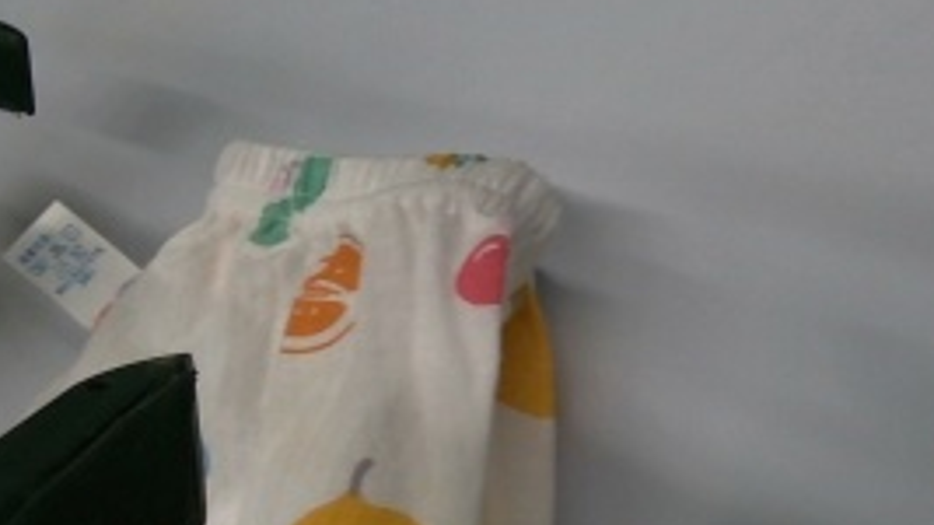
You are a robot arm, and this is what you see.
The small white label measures 1 inch across.
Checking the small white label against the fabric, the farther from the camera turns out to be the small white label.
